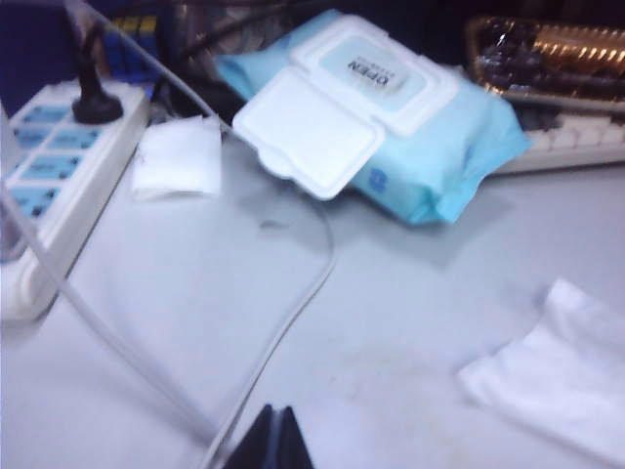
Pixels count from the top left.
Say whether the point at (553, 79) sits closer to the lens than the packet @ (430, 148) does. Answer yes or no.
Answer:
no
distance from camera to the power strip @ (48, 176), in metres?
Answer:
approximately 0.314 metres
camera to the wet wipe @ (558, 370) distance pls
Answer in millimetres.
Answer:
approximately 248 millimetres
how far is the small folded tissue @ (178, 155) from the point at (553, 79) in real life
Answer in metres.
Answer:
approximately 0.334 metres
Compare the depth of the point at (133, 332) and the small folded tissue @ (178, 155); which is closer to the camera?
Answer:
the point at (133, 332)
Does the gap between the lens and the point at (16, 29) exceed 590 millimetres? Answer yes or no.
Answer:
no
